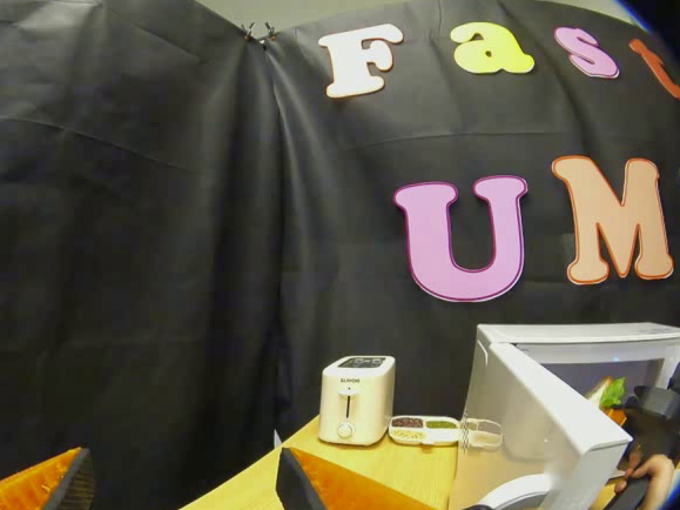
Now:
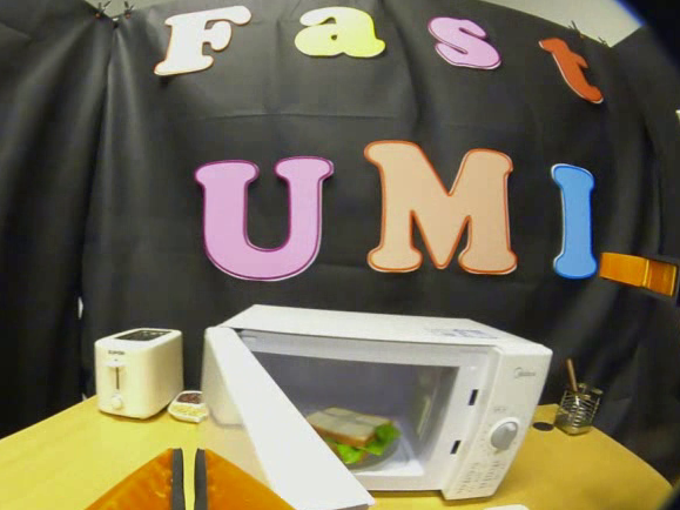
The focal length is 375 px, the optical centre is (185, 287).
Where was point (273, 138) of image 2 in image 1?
[463, 158]
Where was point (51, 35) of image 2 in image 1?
[216, 57]
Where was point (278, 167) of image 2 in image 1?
[477, 187]
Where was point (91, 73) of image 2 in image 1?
[260, 96]
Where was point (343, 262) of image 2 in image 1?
[539, 278]
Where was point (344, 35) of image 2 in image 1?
[496, 51]
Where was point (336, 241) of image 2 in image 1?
[534, 258]
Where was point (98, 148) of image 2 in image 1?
[284, 173]
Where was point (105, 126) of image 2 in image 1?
[287, 150]
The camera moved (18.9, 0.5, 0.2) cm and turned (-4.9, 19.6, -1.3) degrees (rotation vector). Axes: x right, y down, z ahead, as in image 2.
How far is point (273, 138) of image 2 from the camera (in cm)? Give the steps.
Match in image 1: (463, 158)
Lens distortion: too large to triangulate
Depth by eye ~ 75.6 cm
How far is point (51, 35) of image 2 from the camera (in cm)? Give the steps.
Match in image 1: (216, 57)
Lens distortion: too large to triangulate
Depth by eye ~ 75.2 cm
